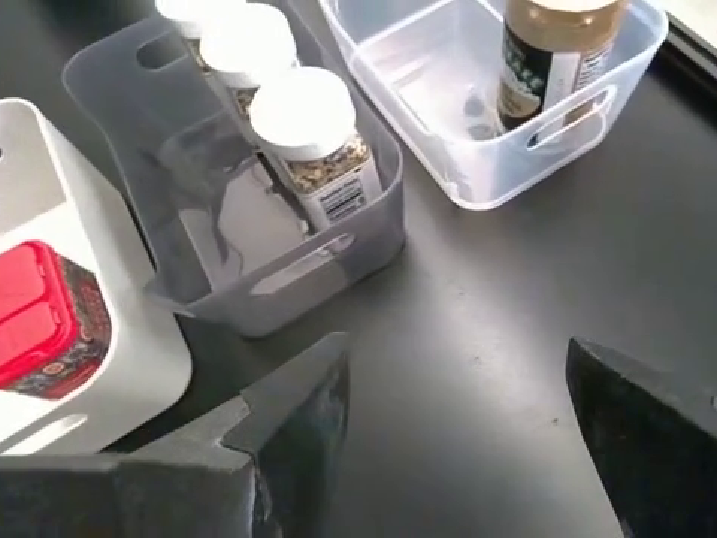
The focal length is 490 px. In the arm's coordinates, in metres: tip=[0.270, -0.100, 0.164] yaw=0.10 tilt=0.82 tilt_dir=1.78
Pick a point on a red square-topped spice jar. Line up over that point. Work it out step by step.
Red square-topped spice jar: at (30, 305)
Going straight down, the gripper lands at: (472, 449)
Gap right in the picture ≈ -0.203 m
Gap up in the picture ≈ 0.054 m
Picture right, in the arm's axes = (cos(yaw), sin(yaw)) = (cos(0.10), sin(0.10)) = (0.995, 0.100)
Picture up, in the arm's axes = (-sin(yaw), cos(yaw)) = (-0.100, 0.995)
Move = gap right * picture right + gap up * picture up = -0.203 * (0.995, 0.100) + 0.054 * (-0.100, 0.995) = (-0.207, 0.033) m
Target = tip + move = (0.270, -0.100) + (-0.207, 0.033) = (0.063, -0.067) m
Length of the move = sqrt((-0.207)^2 + 0.033^2) = 0.210 m
Lined up already (within 0.02 m)? 0.210 >= 0.02, so no
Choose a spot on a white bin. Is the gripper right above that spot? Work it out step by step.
White bin: at (38, 196)
Going straight down, the gripper lands at: (472, 449)
Gap right in the picture ≈ -0.294 m
Gap up in the picture ≈ 0.165 m
Picture right, in the arm's axes = (cos(yaw), sin(yaw)) = (cos(0.10), sin(0.10)) = (0.995, 0.100)
Picture up, in the arm's axes = (-sin(yaw), cos(yaw)) = (-0.100, 0.995)
Move = gap right * picture right + gap up * picture up = -0.294 * (0.995, 0.100) + 0.165 * (-0.100, 0.995) = (-0.309, 0.135) m
Target = tip + move = (0.270, -0.100) + (-0.309, 0.135) = (-0.039, 0.035) m
Length of the move = sqrt((-0.309)^2 + 0.135^2) = 0.337 m
Lined up (within 0.02 m)? 0.337 >= 0.02, so no
